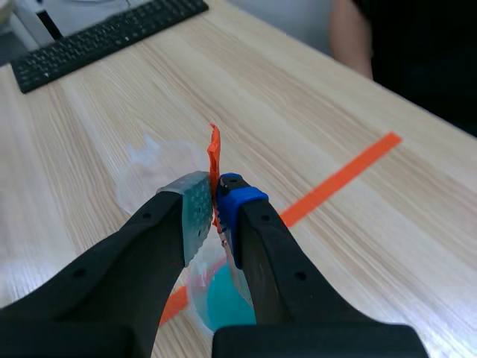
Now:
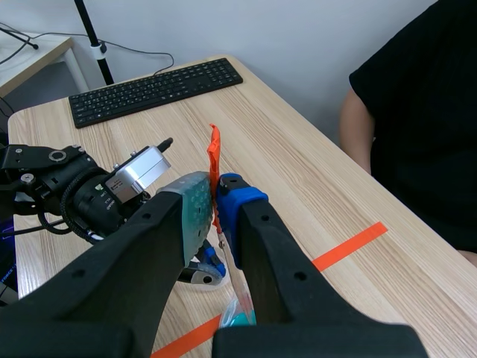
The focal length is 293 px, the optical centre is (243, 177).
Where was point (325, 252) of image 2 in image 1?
[326, 177]
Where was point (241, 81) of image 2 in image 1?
[207, 8]
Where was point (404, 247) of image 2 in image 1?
[426, 156]
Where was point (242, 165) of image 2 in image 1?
[216, 98]
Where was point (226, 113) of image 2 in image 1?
[192, 46]
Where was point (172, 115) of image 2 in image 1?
[131, 59]
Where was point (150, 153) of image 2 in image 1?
moved
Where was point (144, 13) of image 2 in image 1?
out of view
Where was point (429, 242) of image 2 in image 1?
[458, 144]
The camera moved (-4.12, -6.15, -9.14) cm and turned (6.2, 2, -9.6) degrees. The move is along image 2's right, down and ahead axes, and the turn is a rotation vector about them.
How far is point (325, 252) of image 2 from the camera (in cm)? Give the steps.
In image 1: (326, 177)
Lens distortion: small
Corrected for the turn = (326, 177) rotated by (-6.2, -2, 9.6) degrees = (312, 222)
Parallax in y = 222 - 252 = -30 px
Pixels from centre = 222 - 177 = 45 px
Depth = (focal length × move down - pixels from centre × move ahead) / parallax = (293 × (-6.15) - 45 × (-9.14)) / (-30) = (-1801.95 - (-411.3)) / (-30) = -1390.65 / (-30) = 46.4 cm
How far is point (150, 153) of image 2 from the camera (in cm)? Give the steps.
In image 1: it moved, so can't triangulate
Depth ≈ 24.2 cm
